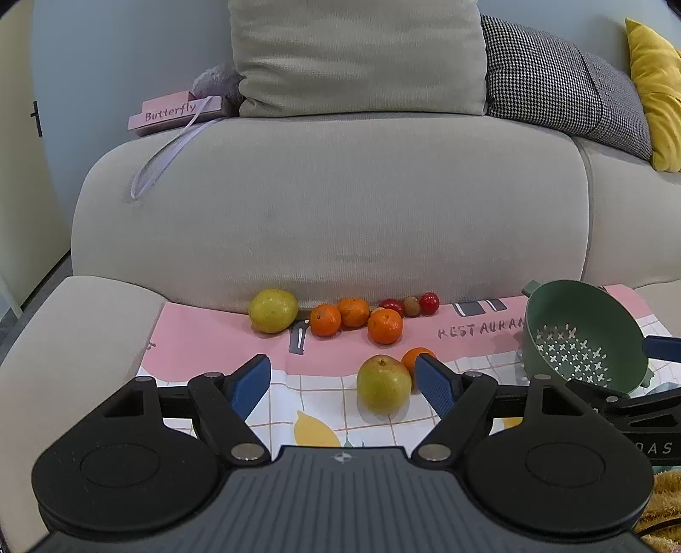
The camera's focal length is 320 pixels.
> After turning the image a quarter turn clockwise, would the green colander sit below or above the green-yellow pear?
Below
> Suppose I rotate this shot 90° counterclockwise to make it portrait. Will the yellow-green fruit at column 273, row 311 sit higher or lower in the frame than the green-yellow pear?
Lower
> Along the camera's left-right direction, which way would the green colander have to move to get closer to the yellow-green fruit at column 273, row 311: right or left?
Left
